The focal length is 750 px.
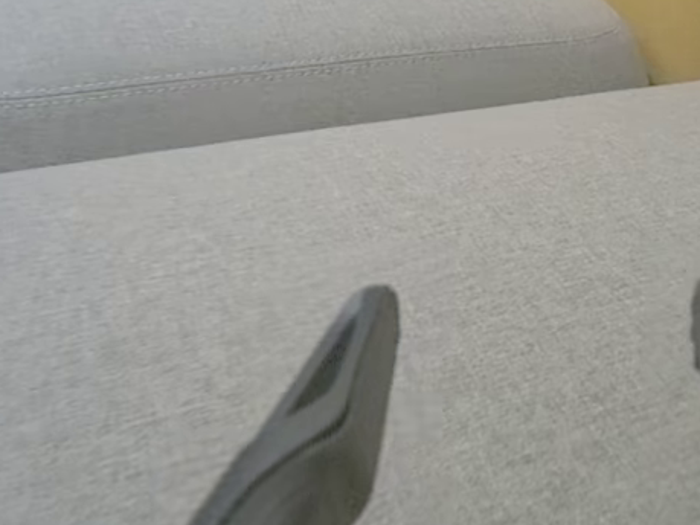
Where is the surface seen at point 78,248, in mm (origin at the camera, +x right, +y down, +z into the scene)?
(-91, -5, 287)

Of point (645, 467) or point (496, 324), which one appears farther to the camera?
point (496, 324)

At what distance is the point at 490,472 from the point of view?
18.7cm

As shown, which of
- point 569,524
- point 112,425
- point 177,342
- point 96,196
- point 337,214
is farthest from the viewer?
point 96,196

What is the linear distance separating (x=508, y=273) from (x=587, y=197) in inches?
2.49

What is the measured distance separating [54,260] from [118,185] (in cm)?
5.9

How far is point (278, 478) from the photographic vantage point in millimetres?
79

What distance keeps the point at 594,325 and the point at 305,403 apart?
0.520 feet

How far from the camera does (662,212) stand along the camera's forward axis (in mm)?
274

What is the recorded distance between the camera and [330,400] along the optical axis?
3.41 inches

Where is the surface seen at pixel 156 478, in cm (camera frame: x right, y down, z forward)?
(-4.6, 5.3, 19.9)

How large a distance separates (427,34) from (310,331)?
37.3 cm

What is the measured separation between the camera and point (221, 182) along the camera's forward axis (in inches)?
12.84

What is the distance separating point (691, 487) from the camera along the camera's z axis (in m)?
0.177

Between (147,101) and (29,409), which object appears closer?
(29,409)

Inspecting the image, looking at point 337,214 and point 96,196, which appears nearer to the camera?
point 337,214

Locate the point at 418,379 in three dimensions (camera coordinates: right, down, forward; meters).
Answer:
(0.020, 0.033, 0.215)

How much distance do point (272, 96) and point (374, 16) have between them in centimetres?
10.2

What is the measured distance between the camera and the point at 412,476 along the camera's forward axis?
7.46 inches

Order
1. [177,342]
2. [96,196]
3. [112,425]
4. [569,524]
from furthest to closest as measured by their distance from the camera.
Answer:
[96,196]
[177,342]
[112,425]
[569,524]

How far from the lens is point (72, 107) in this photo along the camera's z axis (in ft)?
1.654

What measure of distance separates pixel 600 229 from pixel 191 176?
0.173 metres

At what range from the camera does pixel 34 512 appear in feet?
0.641
